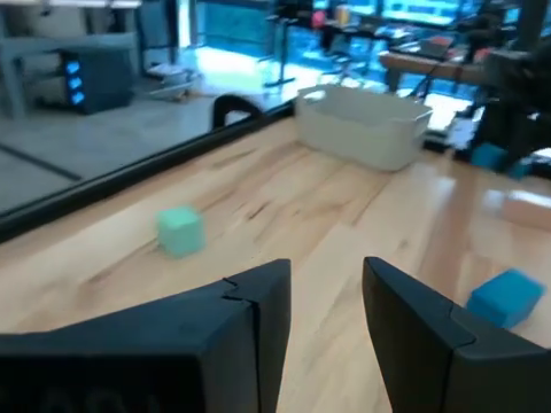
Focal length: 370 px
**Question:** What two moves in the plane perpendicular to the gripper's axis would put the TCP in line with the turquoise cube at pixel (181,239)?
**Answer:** 10.7 centimeters to the left / 7.9 centimeters down

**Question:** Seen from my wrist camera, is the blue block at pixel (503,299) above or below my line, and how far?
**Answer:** 10.0 centimeters down

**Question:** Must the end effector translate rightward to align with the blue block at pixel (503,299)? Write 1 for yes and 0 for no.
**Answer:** 1

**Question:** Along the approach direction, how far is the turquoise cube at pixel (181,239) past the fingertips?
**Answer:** 20.0 centimeters

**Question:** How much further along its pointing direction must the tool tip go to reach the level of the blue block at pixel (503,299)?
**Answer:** 13.8 centimeters

